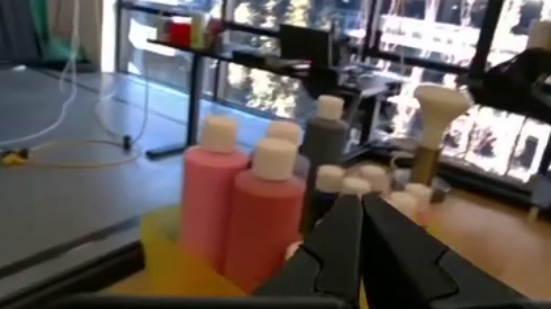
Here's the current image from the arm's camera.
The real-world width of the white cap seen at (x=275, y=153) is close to 2.8 cm.
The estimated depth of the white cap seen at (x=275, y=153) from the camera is 29.3 cm.
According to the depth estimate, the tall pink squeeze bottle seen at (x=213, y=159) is 31.4 cm from the camera.
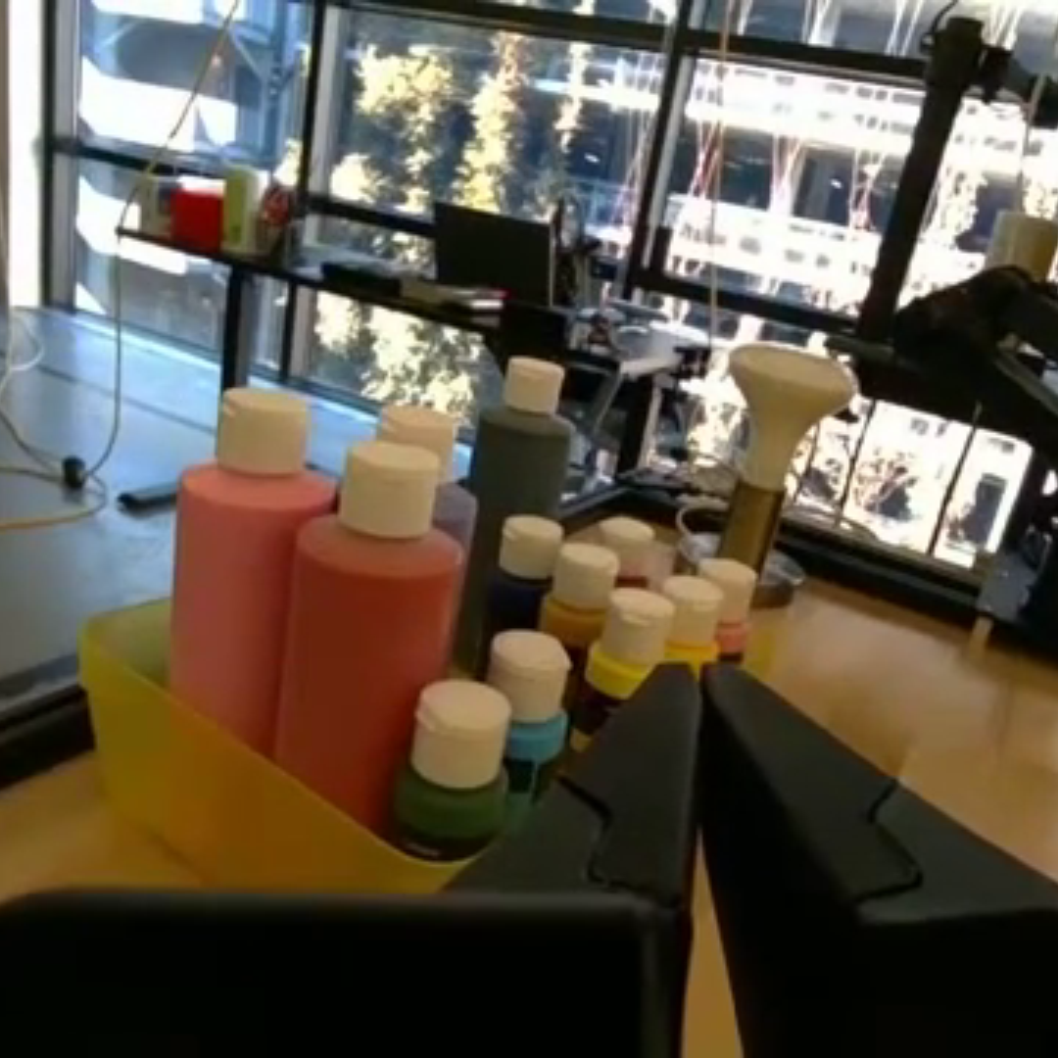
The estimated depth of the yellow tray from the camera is 30.3 cm.
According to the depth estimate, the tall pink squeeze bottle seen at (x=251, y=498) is 29.6 cm from the camera.
